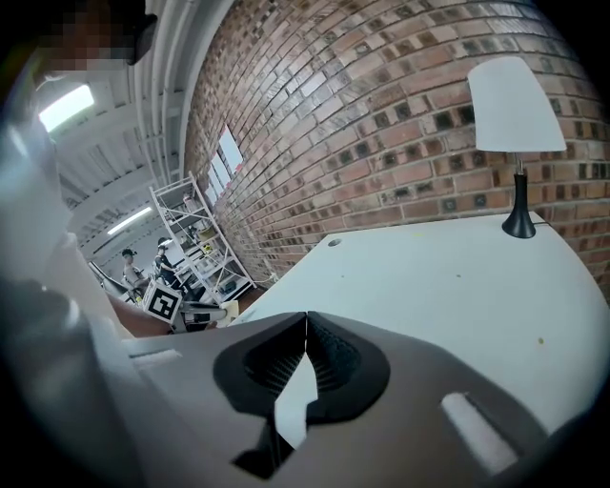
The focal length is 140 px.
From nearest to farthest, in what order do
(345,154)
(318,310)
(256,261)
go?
(318,310), (345,154), (256,261)

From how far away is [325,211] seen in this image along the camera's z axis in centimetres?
64.9

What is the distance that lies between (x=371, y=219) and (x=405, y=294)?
36.3cm

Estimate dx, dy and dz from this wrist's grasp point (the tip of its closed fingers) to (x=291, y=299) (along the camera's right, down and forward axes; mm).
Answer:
(-36, 104, 264)

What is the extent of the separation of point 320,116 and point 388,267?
1.804 ft

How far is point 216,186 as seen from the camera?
1.284m

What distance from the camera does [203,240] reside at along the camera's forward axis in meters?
1.743

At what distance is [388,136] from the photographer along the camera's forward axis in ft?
1.139

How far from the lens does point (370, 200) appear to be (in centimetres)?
49.7

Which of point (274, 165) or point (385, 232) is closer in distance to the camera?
point (385, 232)

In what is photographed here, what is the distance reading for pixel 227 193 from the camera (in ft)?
3.951

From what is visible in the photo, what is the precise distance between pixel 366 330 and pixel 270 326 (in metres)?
0.058

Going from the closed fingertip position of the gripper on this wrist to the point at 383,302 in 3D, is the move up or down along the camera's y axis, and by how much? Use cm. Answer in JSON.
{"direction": "down", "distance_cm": 6.1}

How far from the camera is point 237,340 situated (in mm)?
60

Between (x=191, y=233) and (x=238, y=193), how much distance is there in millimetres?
1387

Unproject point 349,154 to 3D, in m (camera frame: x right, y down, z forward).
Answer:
(0.148, -0.305, 0.453)

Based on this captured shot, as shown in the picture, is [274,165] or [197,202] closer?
[274,165]

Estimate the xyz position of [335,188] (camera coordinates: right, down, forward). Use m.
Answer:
(0.112, -0.216, 0.560)

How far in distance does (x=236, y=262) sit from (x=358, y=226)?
1983 mm

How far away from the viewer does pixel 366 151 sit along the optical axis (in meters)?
0.412

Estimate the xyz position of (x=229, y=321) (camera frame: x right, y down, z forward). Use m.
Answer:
(-0.210, 0.216, 0.331)

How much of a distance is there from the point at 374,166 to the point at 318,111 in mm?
287

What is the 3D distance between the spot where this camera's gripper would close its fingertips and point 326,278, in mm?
295

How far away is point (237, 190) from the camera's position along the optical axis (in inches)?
41.53

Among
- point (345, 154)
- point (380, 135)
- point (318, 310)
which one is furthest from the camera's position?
point (345, 154)

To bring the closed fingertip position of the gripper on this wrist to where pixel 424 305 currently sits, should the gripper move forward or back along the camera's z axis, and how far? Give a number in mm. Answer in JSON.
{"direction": "forward", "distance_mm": 83}

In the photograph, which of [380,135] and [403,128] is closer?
[403,128]
